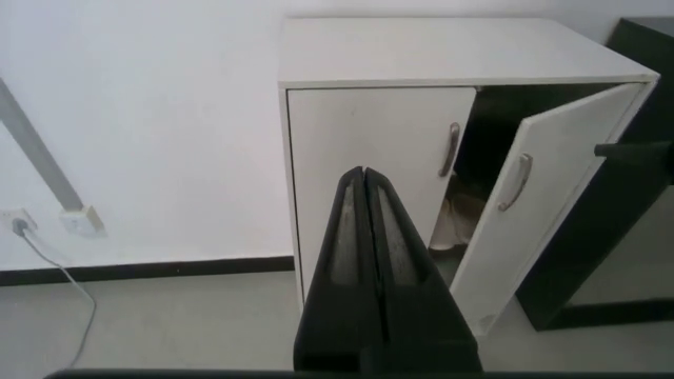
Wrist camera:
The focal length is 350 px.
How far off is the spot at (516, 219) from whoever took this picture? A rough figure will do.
512 millimeters.
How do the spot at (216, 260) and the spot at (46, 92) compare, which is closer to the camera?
The spot at (46, 92).
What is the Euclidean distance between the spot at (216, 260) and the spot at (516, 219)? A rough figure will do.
759 millimeters.
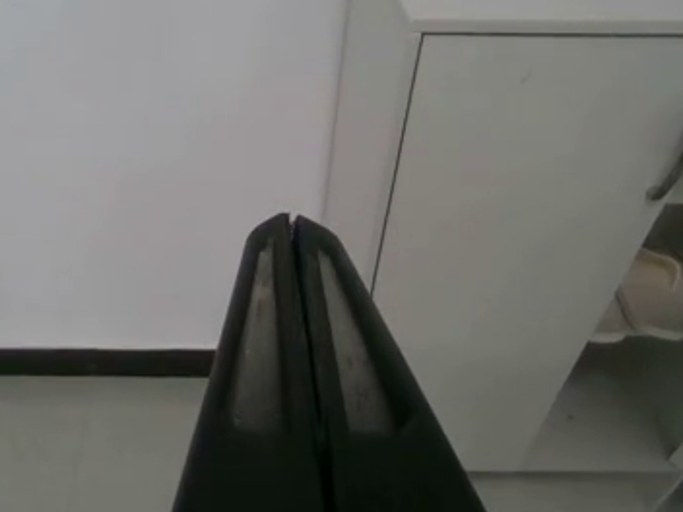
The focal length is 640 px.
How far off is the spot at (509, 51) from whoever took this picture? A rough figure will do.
441 millimeters.
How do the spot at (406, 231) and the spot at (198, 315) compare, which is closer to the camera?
The spot at (406, 231).
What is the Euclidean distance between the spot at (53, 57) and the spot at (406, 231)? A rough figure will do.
427 millimeters.
